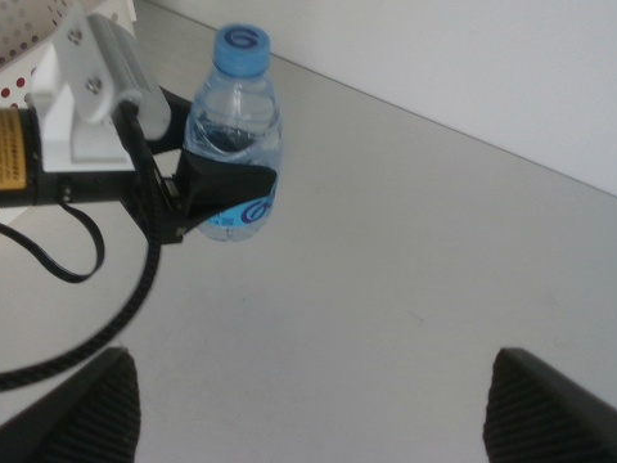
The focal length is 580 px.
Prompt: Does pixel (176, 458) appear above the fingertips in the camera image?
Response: No.

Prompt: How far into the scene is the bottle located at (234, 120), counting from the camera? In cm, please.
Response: The camera is separated from the bottle located at (234, 120) by 32.4 centimeters.

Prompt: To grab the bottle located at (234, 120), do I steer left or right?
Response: In this image, the bottle located at (234, 120) sits on the gripper's left.

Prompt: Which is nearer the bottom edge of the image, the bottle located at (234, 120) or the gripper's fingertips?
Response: The gripper's fingertips are closer to the bottom edge than the bottle located at (234, 120).

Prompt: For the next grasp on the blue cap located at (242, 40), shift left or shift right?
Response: With respect to the fingers, the blue cap located at (242, 40) is located on the left.

